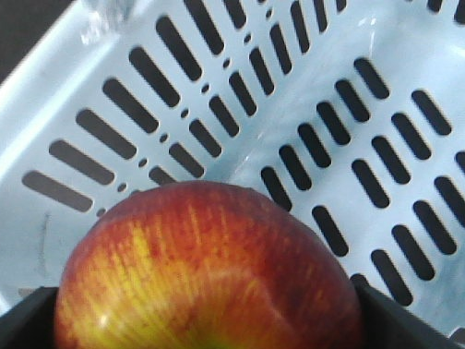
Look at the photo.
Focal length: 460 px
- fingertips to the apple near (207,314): 3.5 cm
